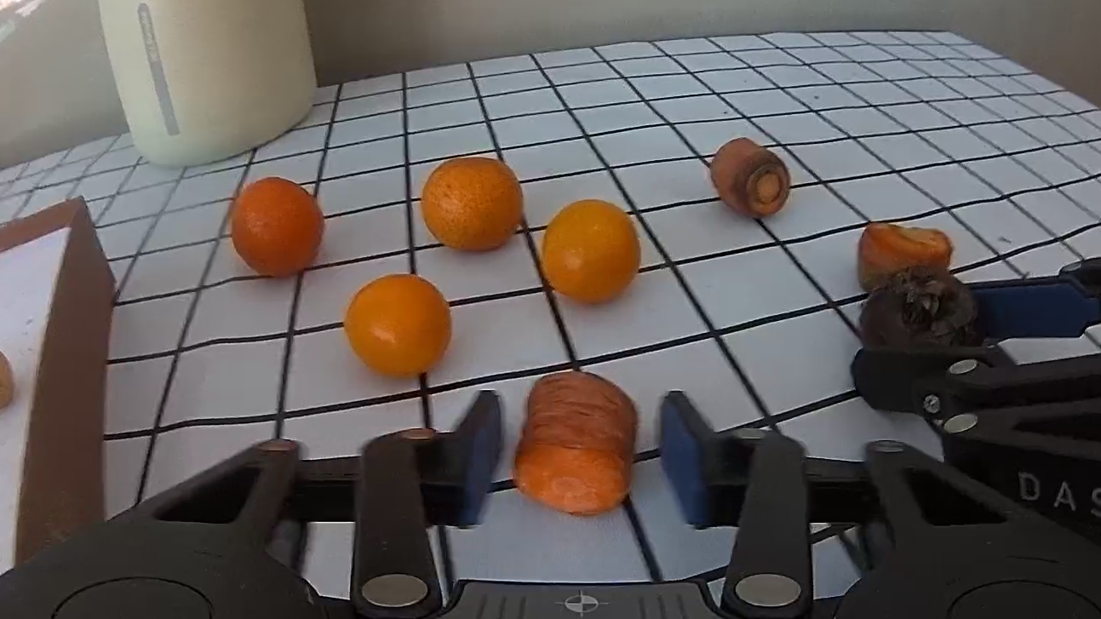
[request] If a robot mixed up left and right and fetched what it thought was the left one of the carrot chunk and the dark fruit seen at (918, 306) in this image, which would it bring, the carrot chunk or the dark fruit seen at (918, 306)?
a. the carrot chunk
b. the dark fruit
[reply] b
[request] Suppose you trimmed away the left half of the picture. Would most of the dark fruit seen at (918, 306) remain?
a. yes
b. no
[reply] a
[request] If this photo were flipped upside down, would the dark fruit seen at (918, 306) appear above the carrot chunk?
a. yes
b. no
[reply] b
[request] If you cropped rows off the top of the photo one at a time, which of the carrot chunk or the dark fruit seen at (918, 306) would disappear first?
a. the carrot chunk
b. the dark fruit
[reply] b
